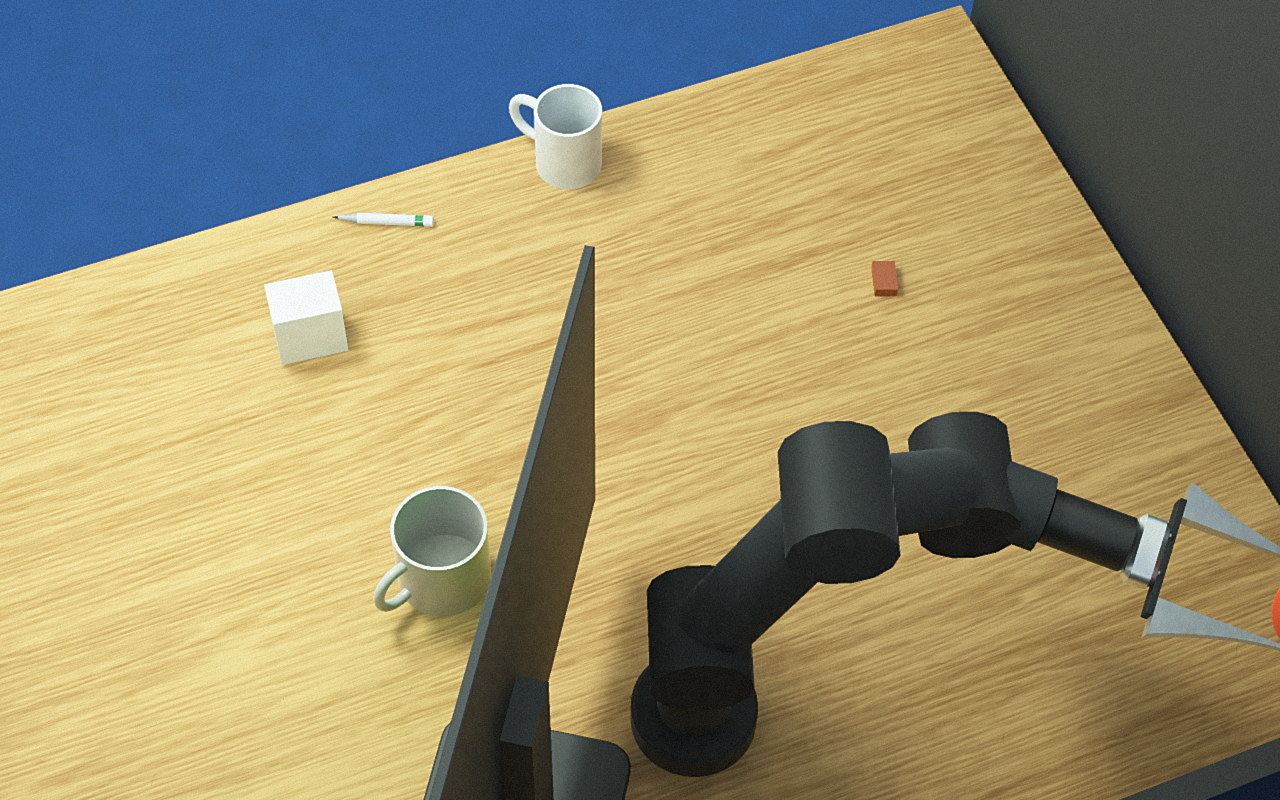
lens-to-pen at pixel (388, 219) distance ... 2.31 meters.
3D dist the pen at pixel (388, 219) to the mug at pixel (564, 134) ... 0.20 meters.
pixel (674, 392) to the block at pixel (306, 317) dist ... 0.36 meters.
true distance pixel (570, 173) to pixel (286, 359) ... 0.35 meters.
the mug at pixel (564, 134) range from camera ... 2.27 meters.
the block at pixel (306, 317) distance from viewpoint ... 2.17 meters.
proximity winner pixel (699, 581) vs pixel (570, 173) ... Pixel (699, 581).
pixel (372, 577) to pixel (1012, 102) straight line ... 0.86 meters.
